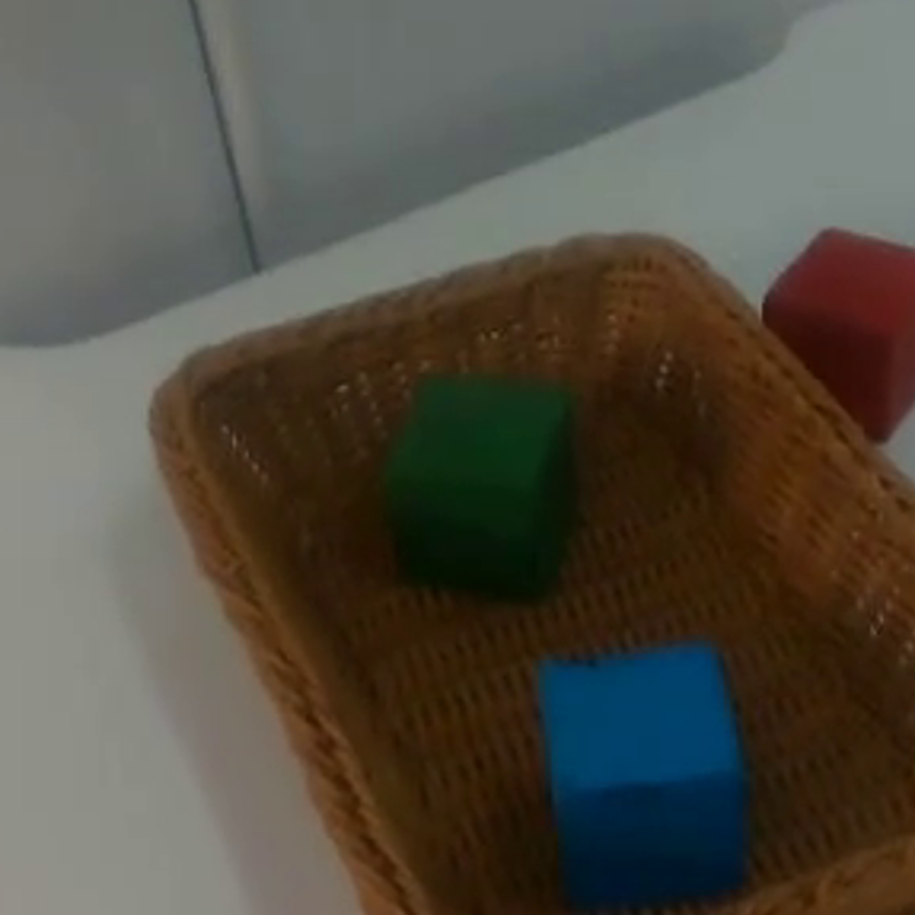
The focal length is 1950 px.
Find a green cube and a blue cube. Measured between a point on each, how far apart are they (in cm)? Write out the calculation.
Green cube: at (476, 479), depth ≈ 59.2 cm
Blue cube: at (642, 725), depth ≈ 51.5 cm
Gap in the image plane ≈ 8.6 cm
Depth gap = 59.2 - 51.5 = 7.7 cm
Distance = sqrt(gap in the image plane^2 + depth gap^2) = sqrt(8.6^2 + 7.7^2) = 11.5 cm
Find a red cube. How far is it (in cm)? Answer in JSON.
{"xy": [859, 304], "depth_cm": 66.8}
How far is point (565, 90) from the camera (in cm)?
87.4
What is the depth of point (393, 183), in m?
0.846
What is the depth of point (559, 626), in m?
0.616
